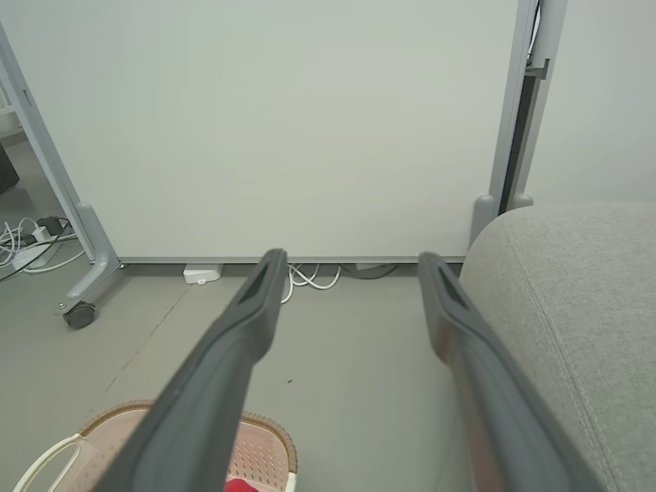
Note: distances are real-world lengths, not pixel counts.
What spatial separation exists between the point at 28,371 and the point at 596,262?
3.350 feet

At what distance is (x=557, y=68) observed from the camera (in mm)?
539

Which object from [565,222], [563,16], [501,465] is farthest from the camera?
[563,16]

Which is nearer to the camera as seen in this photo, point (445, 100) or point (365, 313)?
point (445, 100)

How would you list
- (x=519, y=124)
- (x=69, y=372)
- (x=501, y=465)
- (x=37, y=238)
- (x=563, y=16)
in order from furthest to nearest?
(x=37, y=238), (x=69, y=372), (x=519, y=124), (x=563, y=16), (x=501, y=465)

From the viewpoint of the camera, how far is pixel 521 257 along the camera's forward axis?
346 mm

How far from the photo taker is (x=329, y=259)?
0.837 meters

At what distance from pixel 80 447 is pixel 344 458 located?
35.2cm

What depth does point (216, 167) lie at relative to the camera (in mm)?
742

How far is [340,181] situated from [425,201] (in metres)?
0.190

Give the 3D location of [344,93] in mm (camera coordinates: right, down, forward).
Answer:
(31, -285, 620)

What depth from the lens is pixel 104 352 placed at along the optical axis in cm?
75.2

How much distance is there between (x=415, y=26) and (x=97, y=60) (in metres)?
0.601

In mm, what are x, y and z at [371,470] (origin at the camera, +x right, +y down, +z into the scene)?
(64, 335, 492)

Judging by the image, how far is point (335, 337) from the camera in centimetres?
71.8

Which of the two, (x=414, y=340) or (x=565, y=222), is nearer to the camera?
(x=565, y=222)

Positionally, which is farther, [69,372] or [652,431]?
[69,372]

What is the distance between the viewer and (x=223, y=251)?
87.0 cm

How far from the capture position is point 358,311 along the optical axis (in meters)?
0.775

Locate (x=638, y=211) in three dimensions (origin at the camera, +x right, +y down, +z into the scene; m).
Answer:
(0.369, -0.041, 0.359)

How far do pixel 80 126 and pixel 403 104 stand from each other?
68.1 cm

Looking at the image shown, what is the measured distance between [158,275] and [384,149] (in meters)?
0.727

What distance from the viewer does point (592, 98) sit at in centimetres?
55.3
